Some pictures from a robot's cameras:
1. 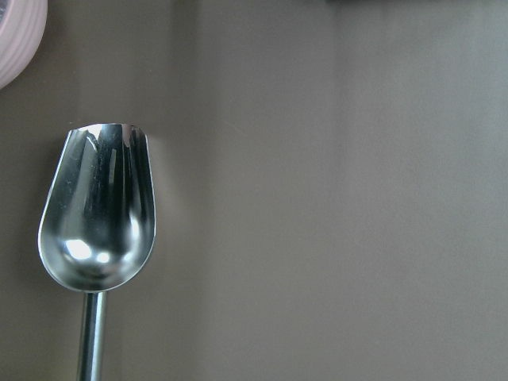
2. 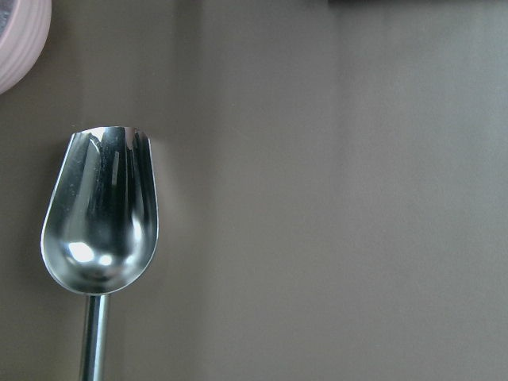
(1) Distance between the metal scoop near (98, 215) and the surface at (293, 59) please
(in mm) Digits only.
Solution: 224
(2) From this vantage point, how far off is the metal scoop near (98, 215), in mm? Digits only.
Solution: 320
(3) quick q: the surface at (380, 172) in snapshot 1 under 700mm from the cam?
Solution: Yes
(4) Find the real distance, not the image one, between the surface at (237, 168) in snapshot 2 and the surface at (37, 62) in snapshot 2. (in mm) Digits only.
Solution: 212
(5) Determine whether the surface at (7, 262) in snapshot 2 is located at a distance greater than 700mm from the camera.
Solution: No
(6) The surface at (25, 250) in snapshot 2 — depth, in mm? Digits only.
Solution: 346
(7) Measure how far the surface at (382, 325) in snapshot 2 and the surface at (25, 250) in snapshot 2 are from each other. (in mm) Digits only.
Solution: 341
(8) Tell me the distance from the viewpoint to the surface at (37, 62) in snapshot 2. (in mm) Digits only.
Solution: 343
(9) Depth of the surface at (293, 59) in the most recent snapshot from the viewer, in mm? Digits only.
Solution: 337
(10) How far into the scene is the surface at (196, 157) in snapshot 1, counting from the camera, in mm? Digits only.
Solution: 340
